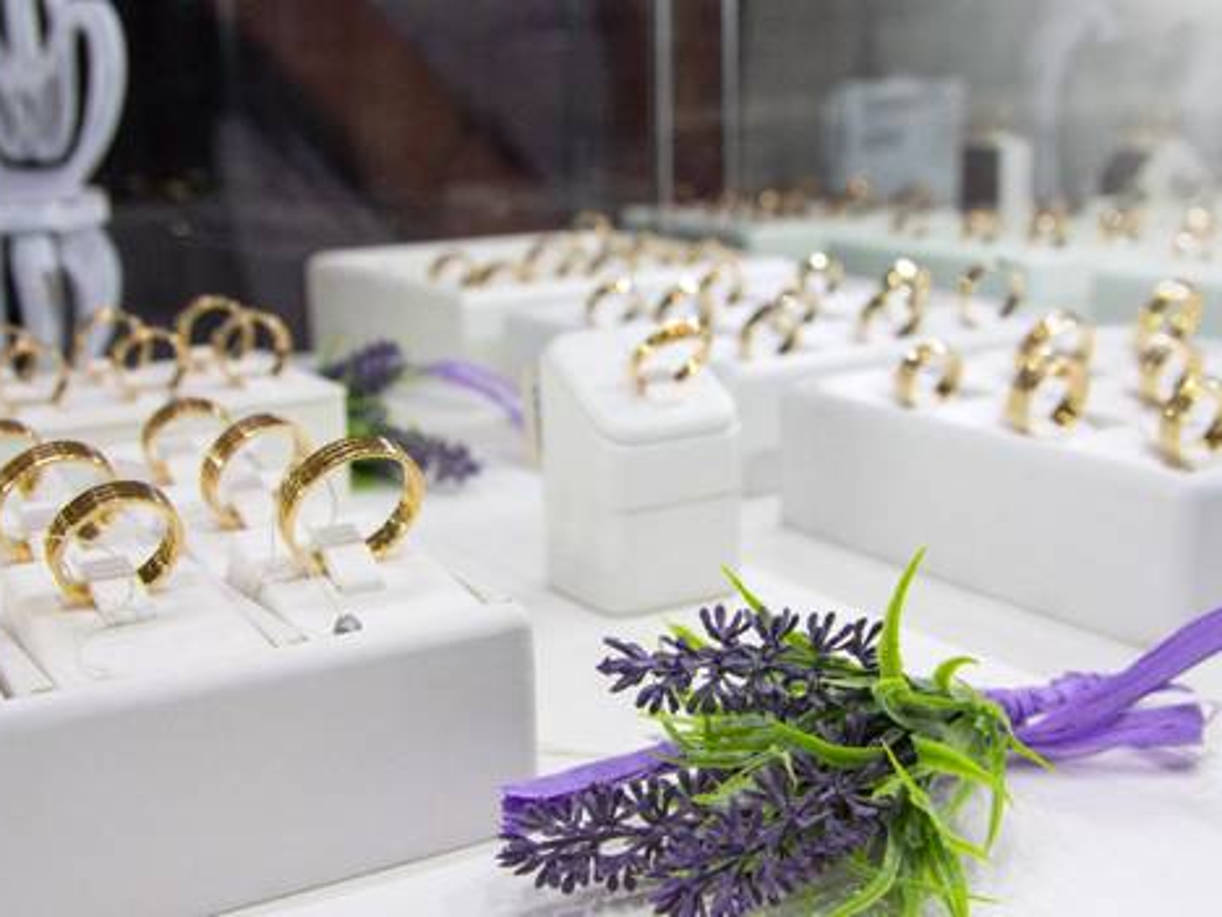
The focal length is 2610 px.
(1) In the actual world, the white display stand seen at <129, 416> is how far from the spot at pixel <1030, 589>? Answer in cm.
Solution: 19.1 centimetres
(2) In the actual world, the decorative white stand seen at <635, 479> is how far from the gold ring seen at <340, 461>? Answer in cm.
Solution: 9.3 centimetres
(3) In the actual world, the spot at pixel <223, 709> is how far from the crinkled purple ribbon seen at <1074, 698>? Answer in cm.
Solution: 13.2 centimetres
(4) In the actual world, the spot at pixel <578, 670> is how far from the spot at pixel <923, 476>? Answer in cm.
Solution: 9.5 centimetres
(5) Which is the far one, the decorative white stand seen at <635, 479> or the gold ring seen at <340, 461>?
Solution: the decorative white stand
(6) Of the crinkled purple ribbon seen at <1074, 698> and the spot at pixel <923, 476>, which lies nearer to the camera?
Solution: the crinkled purple ribbon seen at <1074, 698>
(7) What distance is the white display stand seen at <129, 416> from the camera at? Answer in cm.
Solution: 54.7 centimetres
